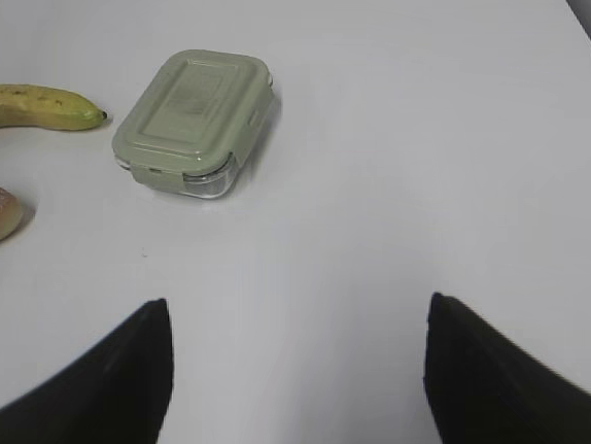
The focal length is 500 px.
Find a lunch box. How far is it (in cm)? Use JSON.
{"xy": [193, 123], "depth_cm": 40.5}
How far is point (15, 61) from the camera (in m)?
0.566
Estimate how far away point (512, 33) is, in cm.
52.8
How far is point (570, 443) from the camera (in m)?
0.066
